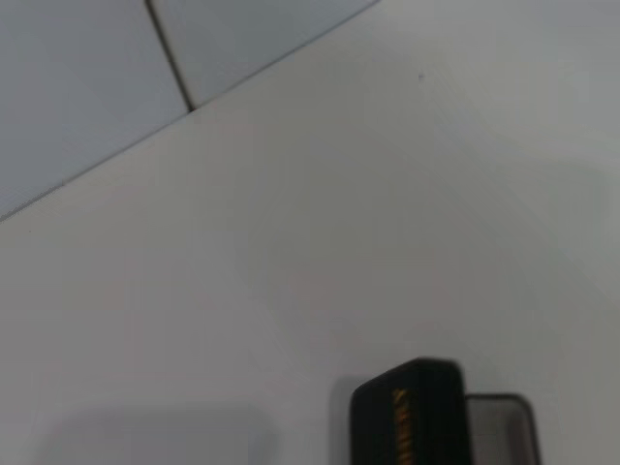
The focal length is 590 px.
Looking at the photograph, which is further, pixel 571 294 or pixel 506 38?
pixel 506 38

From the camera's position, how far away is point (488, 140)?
0.522m

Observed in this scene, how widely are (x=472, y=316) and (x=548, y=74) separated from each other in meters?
0.253

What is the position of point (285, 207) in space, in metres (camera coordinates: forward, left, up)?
(0.505, 0.016, 0.023)

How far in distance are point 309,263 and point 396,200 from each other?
9.4cm

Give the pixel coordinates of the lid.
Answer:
[412,419]

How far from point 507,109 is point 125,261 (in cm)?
36.0

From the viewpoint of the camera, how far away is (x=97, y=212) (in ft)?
1.693

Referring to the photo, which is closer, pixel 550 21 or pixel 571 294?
pixel 571 294

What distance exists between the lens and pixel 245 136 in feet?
1.784

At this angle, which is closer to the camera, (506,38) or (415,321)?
(415,321)

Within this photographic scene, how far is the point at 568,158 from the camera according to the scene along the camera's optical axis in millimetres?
509

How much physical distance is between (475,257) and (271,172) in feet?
0.614

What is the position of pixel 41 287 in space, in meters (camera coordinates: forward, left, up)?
(0.486, 0.214, -0.043)

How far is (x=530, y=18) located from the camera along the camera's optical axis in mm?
583

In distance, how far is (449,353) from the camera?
0.440 metres

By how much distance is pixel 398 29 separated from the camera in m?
0.591

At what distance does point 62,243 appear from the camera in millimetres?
504
